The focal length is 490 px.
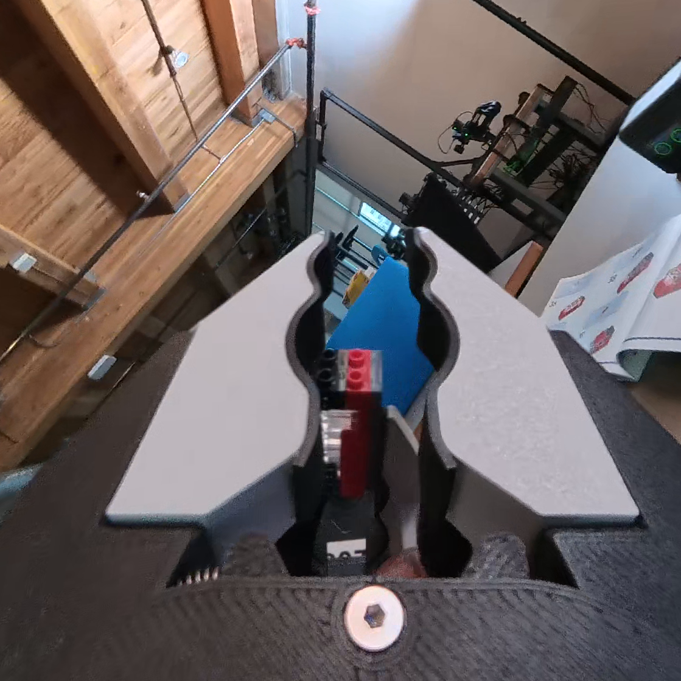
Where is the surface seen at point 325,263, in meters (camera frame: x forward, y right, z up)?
(0.124, -0.003, 0.021)

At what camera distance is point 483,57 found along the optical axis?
311.6 cm

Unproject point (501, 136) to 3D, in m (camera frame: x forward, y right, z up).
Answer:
(2.623, 0.931, 1.187)

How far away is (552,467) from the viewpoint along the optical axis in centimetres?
7.2

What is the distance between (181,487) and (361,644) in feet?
0.102

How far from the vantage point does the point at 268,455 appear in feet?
0.245

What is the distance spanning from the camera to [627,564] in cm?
6.1

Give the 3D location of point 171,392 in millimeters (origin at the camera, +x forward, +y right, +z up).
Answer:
(85, -27, -7)

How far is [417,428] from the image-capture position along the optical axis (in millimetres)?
1066

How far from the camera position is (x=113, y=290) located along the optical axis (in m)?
4.745

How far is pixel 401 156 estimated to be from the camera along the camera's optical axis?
14.938ft

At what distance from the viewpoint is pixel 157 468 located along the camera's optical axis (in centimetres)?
7.4

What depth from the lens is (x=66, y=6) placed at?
8.093 ft
